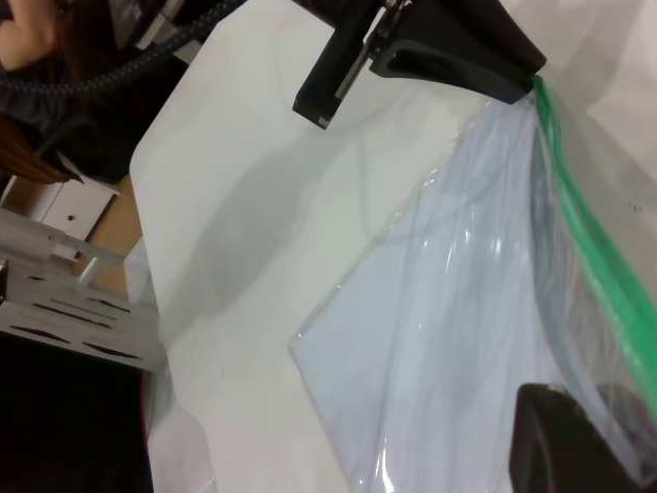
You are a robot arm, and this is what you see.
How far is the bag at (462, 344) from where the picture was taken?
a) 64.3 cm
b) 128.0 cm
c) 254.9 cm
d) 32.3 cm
d
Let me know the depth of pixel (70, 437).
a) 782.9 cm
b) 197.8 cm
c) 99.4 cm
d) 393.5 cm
c
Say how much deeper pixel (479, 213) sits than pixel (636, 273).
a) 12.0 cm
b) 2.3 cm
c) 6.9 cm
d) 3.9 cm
c
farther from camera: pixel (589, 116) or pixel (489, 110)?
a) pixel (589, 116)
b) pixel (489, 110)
b
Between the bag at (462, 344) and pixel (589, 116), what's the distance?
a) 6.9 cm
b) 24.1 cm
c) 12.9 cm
c
